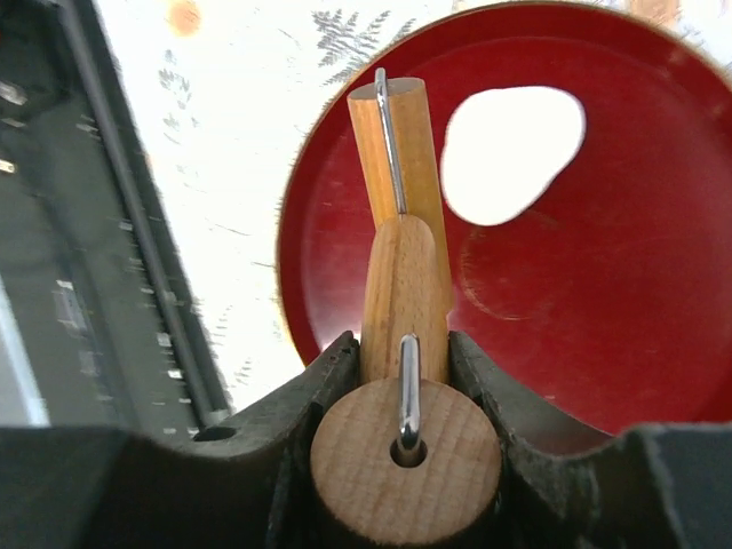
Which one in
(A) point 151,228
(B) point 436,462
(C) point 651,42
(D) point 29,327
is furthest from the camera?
(D) point 29,327

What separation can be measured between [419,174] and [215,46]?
0.821ft

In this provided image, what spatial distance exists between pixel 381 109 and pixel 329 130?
6.13 inches

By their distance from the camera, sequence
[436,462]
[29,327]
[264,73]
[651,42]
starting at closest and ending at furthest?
1. [436,462]
2. [651,42]
3. [264,73]
4. [29,327]

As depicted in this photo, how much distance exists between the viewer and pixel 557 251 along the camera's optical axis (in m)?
0.30

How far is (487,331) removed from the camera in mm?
313

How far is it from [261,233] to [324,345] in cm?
9.0

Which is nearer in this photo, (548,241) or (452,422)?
(452,422)

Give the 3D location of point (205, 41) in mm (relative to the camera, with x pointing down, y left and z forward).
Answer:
(-165, 113, 360)

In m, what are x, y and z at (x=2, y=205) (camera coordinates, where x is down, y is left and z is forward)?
(-0.053, 0.279, 0.403)

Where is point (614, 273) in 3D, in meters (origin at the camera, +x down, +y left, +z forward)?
(0.000, -0.153, 0.292)

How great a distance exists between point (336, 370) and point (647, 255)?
0.830 feet

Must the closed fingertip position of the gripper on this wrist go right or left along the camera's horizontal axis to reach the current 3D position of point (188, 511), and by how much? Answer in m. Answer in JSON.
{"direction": "left", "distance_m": 0.027}

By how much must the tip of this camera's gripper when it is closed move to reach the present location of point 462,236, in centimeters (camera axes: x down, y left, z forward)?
(-4.5, -5.1, 16.6)

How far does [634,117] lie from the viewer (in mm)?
285

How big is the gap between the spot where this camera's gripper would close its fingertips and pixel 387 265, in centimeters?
2.3

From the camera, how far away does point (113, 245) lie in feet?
1.25

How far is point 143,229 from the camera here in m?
0.38

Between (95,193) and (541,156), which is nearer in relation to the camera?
(541,156)

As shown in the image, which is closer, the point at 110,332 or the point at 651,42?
the point at 651,42

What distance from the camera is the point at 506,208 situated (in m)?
0.30

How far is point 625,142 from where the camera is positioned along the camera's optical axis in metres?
0.29

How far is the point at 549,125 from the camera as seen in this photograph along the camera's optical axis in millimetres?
291

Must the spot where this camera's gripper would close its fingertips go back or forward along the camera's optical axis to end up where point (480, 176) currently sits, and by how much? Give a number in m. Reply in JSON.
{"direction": "forward", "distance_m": 0.156}

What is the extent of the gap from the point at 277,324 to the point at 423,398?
0.889ft

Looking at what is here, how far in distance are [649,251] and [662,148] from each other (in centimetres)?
6.2

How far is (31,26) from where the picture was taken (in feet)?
1.27
